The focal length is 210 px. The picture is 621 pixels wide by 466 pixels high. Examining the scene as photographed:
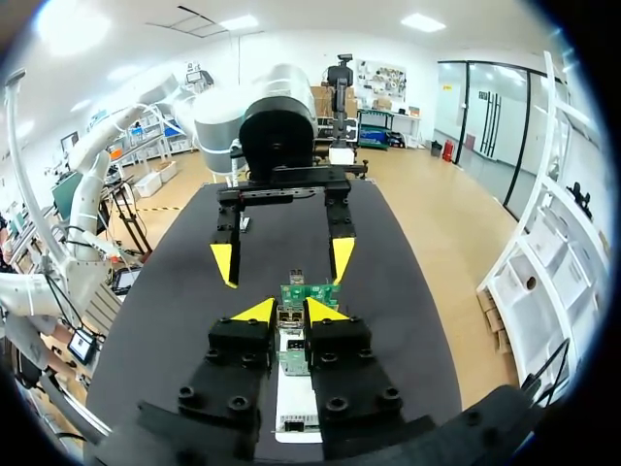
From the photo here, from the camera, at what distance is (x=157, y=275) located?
1.320ft

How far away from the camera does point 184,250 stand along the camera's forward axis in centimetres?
47.0

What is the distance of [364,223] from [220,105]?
0.44 meters

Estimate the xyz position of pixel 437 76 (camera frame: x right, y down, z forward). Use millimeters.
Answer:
(2988, -3193, 2681)

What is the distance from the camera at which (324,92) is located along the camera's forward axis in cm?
282.8

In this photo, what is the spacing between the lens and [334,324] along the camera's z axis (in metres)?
0.08

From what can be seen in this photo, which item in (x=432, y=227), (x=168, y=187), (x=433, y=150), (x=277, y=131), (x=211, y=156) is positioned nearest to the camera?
(x=277, y=131)

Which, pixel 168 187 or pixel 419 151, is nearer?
pixel 168 187

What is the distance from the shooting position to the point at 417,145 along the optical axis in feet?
11.72

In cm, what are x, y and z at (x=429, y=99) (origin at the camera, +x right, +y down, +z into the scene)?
(281.9, -269.3, 305.5)

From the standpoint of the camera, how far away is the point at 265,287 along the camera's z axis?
385 mm

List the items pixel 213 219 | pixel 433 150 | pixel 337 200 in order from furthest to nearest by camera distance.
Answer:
pixel 433 150 > pixel 213 219 > pixel 337 200

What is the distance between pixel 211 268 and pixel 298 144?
0.36 m

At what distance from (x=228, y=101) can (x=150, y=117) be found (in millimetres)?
5104

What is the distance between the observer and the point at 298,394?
220 mm

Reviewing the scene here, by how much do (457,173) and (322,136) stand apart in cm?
248.4

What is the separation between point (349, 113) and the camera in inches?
118.42

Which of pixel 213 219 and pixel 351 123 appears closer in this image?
pixel 213 219

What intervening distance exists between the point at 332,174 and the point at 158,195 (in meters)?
2.96

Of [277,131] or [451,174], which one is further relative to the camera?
[451,174]

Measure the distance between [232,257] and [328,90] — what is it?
3.46 meters

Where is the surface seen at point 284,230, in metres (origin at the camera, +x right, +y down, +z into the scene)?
(-0.031, 0.012, 0.523)

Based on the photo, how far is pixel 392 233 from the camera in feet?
1.63
